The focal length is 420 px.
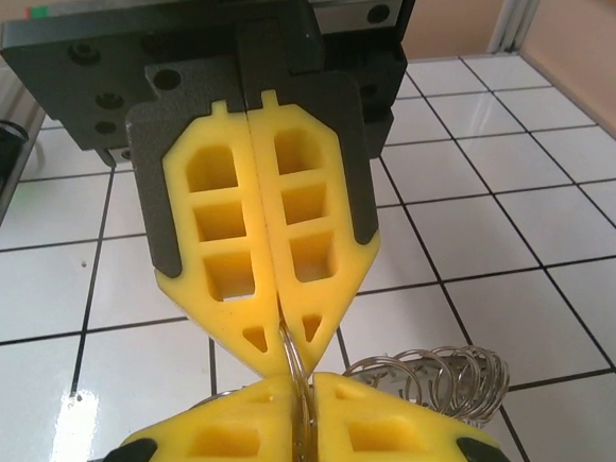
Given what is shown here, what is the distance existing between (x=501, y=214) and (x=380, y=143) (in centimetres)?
32.5

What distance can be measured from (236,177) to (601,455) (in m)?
0.320

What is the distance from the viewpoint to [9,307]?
33.7 cm

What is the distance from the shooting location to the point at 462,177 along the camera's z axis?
468mm

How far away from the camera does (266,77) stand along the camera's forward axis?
0.096 m

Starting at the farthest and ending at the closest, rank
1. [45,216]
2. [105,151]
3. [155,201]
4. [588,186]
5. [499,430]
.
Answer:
[588,186] > [45,216] > [499,430] > [105,151] > [155,201]

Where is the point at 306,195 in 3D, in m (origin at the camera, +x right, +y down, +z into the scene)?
(0.000, -0.008, 0.098)

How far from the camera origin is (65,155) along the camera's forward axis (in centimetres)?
47.5

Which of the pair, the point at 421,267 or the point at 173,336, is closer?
the point at 173,336

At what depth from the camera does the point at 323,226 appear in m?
0.095

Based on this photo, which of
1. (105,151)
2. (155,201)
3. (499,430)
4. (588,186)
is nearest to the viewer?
(155,201)

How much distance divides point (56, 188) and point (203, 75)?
0.417m

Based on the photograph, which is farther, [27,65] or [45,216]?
[45,216]

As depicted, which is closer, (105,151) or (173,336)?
(105,151)

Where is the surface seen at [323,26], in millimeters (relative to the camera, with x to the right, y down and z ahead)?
(4, -56, 116)

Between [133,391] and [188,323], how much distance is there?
0.209 ft

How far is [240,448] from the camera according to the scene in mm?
71

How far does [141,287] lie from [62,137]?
0.265 m

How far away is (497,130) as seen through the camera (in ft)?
1.756

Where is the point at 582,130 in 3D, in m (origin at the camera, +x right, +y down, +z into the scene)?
(0.348, -0.128, 0.540)

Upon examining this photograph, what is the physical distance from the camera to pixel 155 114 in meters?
0.093

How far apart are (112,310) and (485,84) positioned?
1.874 feet

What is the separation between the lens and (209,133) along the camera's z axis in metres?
0.094
